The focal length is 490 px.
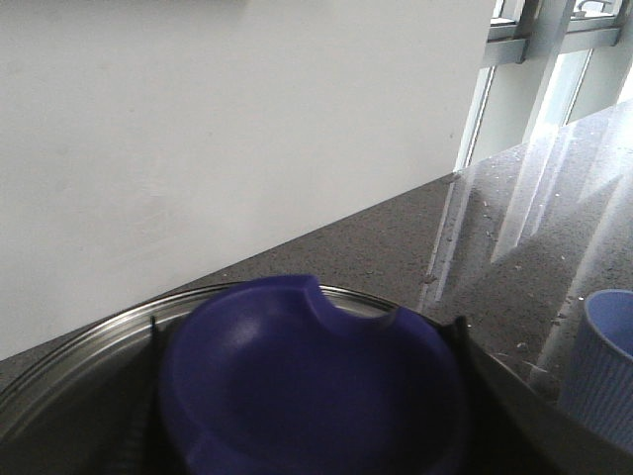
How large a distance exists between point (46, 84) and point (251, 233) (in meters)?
0.233

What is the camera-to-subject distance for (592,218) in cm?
66.7

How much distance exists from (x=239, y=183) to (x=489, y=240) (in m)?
0.315

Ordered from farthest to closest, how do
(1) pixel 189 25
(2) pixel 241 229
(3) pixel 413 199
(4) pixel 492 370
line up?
1. (3) pixel 413 199
2. (2) pixel 241 229
3. (1) pixel 189 25
4. (4) pixel 492 370

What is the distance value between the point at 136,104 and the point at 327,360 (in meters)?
0.305

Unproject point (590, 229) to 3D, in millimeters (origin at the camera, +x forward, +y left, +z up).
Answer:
(641, -357, -15)

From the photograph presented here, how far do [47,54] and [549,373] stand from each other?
0.438 metres

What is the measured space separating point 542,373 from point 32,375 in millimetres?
381

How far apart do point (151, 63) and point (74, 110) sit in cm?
6.2

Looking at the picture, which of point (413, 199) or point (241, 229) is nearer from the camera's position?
point (241, 229)

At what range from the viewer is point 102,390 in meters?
0.079

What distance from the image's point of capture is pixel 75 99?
32.0cm

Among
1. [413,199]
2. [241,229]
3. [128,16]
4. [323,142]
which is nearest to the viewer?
[128,16]

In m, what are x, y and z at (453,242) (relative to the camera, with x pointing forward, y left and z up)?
(0.573, -0.160, -0.029)

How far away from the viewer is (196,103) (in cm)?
38.5

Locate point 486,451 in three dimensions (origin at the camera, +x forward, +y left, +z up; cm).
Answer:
(8.2, -2.8, -3.9)

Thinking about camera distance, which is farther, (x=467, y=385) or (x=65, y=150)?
(x=65, y=150)

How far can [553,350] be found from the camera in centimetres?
43.5

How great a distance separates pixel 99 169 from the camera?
35.1cm

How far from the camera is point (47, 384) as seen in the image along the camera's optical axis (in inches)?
6.70

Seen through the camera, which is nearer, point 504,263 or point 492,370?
point 492,370

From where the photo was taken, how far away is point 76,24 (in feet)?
0.993

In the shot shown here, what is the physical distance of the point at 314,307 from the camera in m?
0.106
